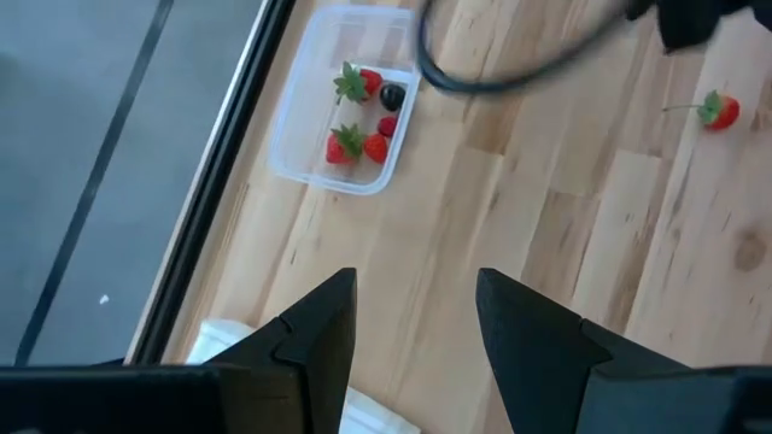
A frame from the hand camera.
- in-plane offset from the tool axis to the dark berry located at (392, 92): 0.8 centimetres left / 4.3 centimetres up.
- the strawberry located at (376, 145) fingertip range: 29.1 centimetres.
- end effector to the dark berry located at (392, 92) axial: 31.5 centimetres.
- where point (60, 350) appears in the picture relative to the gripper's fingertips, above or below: Below.
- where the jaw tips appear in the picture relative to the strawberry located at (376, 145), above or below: Below.
